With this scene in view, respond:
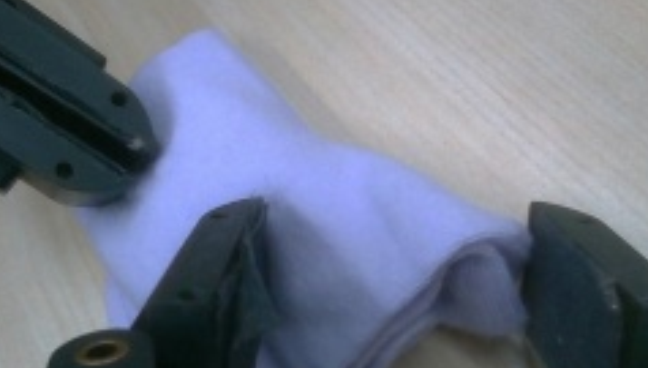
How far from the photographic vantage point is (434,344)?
11.3 cm

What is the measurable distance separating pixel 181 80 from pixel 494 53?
0.07 m

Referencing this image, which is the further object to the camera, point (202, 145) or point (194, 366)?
point (202, 145)

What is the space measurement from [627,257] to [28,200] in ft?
0.47

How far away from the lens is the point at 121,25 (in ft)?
0.56

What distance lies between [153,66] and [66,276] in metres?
0.06

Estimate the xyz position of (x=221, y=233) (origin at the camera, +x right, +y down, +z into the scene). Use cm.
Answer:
(-1.4, 0.7, 7.9)

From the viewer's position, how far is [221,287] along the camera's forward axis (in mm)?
67

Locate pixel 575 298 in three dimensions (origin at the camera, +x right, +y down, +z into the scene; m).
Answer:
(0.032, 0.015, 0.074)

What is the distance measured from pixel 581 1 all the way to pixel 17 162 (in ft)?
0.39

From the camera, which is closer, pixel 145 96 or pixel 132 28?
pixel 145 96

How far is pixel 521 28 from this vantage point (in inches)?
5.21

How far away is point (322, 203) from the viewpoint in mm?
92

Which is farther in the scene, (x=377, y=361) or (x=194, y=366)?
(x=377, y=361)

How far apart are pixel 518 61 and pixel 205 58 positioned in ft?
0.22

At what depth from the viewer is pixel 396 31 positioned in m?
0.14

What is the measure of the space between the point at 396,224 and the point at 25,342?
4.11 inches

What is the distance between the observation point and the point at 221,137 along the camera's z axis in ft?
0.34

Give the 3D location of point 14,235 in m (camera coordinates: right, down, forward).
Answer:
(-0.080, 0.014, 0.155)

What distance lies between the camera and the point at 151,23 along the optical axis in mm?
168

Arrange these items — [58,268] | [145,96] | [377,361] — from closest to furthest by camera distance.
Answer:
[377,361] → [145,96] → [58,268]

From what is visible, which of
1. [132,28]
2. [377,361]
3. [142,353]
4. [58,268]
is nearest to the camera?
[142,353]

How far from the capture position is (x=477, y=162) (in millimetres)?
124
